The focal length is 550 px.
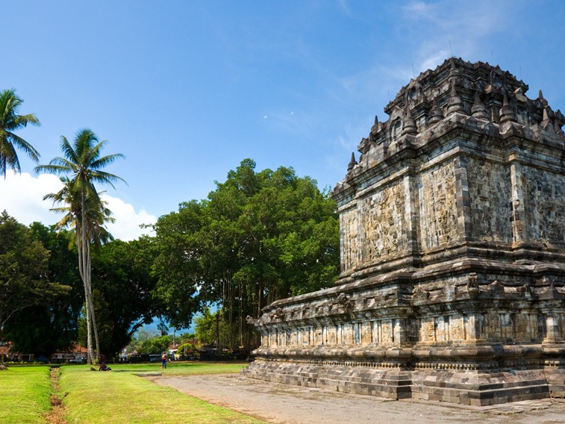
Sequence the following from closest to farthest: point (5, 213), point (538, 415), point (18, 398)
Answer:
point (538, 415) → point (18, 398) → point (5, 213)

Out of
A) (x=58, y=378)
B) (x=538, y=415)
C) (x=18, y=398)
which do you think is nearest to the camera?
(x=538, y=415)

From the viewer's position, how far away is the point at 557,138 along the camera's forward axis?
16709 mm

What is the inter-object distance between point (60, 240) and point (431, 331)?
4065 cm

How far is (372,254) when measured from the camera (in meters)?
18.5

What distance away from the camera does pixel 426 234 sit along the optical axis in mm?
16169

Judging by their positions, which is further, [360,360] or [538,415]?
[360,360]

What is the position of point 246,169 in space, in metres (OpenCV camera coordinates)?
(-2.72, -3.28, 43.41)

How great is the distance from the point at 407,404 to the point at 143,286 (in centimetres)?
4033

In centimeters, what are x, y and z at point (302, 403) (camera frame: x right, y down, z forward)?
(47, 437, 1262)

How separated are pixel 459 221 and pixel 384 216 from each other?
3.57 m

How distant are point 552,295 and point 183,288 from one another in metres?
28.3

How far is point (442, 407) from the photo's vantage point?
35.8 ft

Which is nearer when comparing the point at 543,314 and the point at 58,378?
the point at 543,314

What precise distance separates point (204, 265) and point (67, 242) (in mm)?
16976

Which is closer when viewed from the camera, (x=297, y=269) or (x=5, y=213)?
(x=297, y=269)

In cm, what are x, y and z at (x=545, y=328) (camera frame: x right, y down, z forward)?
(621, 275, 1254)

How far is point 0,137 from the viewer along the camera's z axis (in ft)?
105

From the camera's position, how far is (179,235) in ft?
119

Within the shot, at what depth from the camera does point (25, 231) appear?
4280 cm

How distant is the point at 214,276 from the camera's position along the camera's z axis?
37667mm

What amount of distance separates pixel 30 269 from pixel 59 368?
31.7 feet

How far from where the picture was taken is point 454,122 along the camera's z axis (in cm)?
1516
